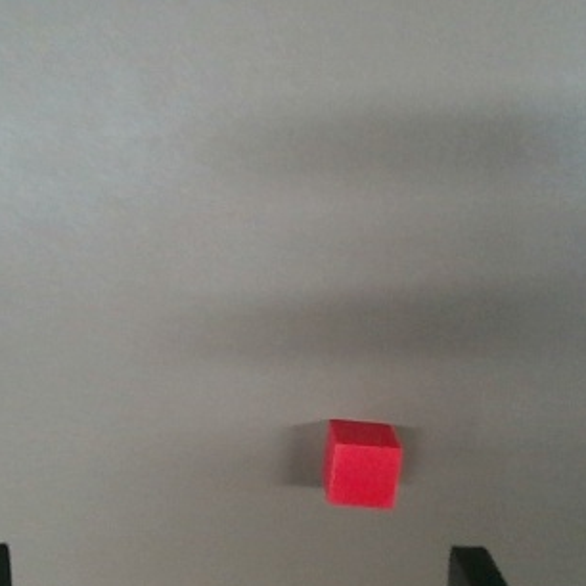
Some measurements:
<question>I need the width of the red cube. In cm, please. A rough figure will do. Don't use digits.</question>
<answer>four centimetres</answer>
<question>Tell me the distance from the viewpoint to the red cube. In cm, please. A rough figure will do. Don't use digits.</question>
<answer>thirty-eight centimetres</answer>
